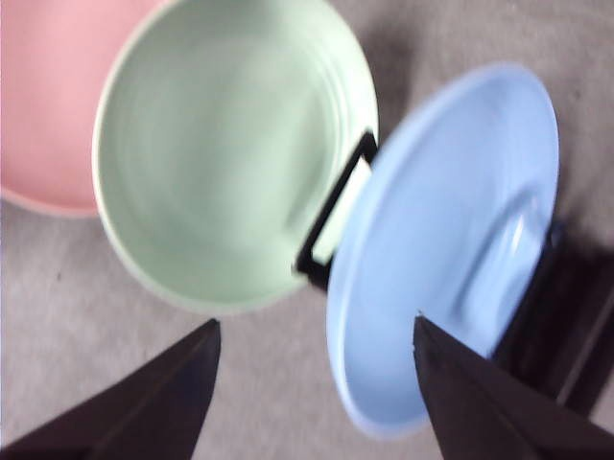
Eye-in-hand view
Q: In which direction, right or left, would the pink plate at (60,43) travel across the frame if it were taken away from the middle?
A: left
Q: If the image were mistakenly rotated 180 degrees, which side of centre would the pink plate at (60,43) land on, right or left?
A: right
